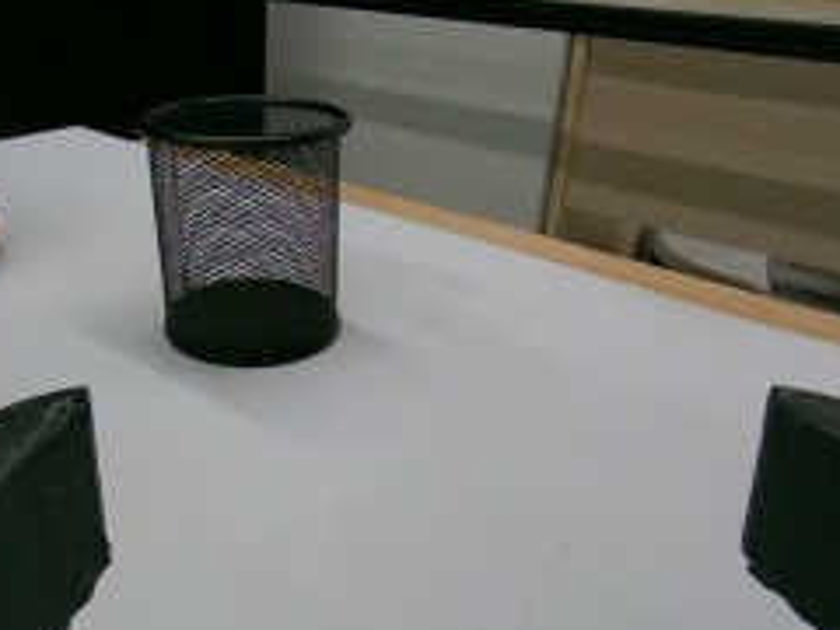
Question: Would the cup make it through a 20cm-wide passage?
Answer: Yes.

